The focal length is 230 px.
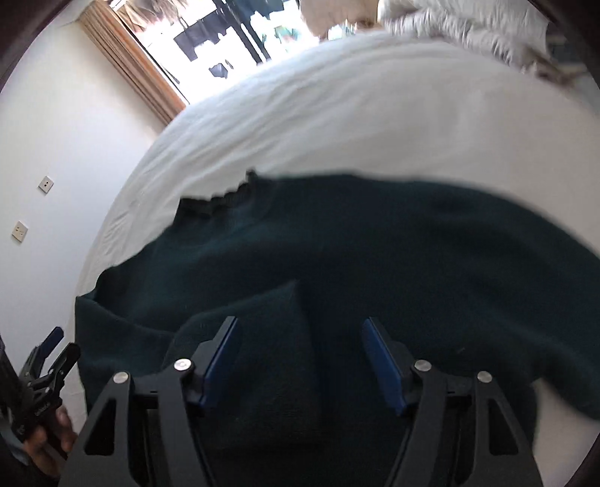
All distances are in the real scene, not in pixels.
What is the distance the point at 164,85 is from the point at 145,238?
6.896ft

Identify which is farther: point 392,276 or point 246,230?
point 246,230

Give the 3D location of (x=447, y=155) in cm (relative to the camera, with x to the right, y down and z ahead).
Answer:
(14.3, -10.2, 17.4)

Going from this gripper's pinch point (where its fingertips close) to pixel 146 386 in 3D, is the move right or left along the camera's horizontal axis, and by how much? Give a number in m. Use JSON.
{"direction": "left", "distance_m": 0.060}

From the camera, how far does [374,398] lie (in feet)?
0.345

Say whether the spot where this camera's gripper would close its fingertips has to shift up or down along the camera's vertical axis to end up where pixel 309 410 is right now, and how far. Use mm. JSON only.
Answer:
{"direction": "down", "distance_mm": 52}

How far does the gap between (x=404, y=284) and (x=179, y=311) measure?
19.2 cm

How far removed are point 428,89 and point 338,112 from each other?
0.515 ft

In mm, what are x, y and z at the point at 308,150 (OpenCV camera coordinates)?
(9, -131, 252)

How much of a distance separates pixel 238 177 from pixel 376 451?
31.1cm

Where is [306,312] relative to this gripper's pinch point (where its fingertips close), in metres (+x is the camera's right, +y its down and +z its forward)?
(0.002, -0.003, 0.015)

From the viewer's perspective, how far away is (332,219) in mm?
169

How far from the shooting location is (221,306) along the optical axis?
0.558 feet

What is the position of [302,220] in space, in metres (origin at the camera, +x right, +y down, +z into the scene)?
(0.001, -0.031, 0.181)

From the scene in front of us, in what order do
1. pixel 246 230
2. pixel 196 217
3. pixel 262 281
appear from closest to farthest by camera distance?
pixel 262 281 < pixel 246 230 < pixel 196 217

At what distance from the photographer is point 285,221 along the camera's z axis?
0.619ft

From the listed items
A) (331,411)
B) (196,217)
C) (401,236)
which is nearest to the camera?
(331,411)

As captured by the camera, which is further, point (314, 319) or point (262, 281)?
point (262, 281)

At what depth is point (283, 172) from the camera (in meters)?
0.247

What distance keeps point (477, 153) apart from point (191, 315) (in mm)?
315

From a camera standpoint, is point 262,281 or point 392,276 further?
point 262,281

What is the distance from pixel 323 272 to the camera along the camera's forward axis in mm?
151

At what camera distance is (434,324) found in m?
0.107

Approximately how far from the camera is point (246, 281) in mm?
172

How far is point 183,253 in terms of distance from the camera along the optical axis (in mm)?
227

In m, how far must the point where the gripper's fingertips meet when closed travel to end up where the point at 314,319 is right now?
0.013

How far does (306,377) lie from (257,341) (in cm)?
4.3
